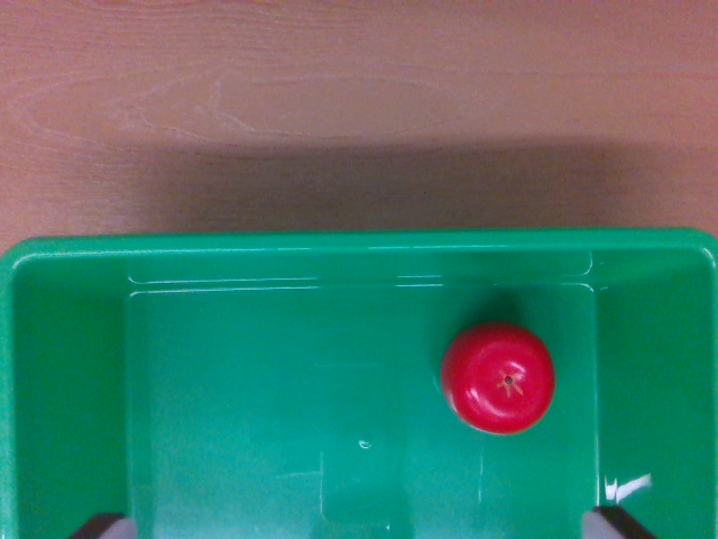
In reality, the glossy red fruit is 72mm wide.
From where the picture was taken, the green plastic bin is about 376mm away.
The light wooden table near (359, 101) and the glossy red fruit near (497, 378) sit about 223mm from each other.
